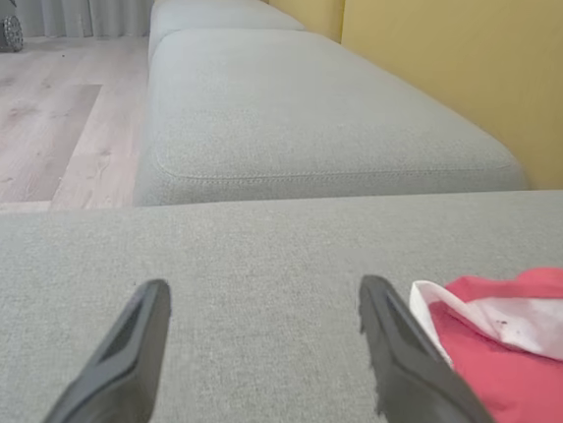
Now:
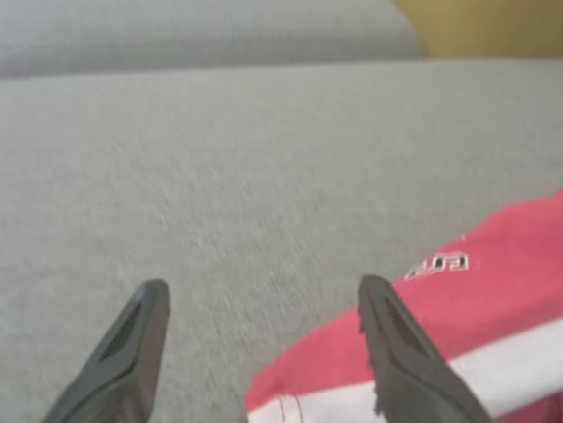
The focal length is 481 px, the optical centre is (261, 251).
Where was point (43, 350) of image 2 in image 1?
[260, 384]
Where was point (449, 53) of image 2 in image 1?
[553, 182]
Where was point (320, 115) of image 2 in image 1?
[442, 235]
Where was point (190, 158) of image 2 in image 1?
[344, 264]
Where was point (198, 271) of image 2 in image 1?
[360, 342]
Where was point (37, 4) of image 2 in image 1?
[211, 148]
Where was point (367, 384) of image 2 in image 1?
hidden
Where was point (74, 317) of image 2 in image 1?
[277, 365]
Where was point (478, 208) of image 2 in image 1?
out of view
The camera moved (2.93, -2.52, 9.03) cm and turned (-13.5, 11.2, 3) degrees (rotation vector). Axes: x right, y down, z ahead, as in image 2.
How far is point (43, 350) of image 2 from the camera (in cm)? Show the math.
In image 1: (260, 384)
Lens distortion: small
Corrected for the turn = (260, 384) rotated by (13.5, -11.2, -3) degrees = (170, 271)
Parallax in x = 170 - 43 = 127 px
Pixels from centre = 170 - 261 = -91 px
Depth = (focal length * move right - pixels from centre * move ahead) / parallax = (481 * 2.93 - (-91) * 9.03) / 127 = (1409.33 - (-821.73)) / 127 = 2231.06 / 127 = 17.6 cm
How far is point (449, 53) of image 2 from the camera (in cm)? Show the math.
In image 1: (553, 182)
Lens distortion: small
Corrected for the turn = (553, 182) rotated by (13.5, -11.2, -3) degrees = (444, 59)
Parallax in y = 59 - 53 = 6 px, too small to triangulate
Depth: about 63.6 cm
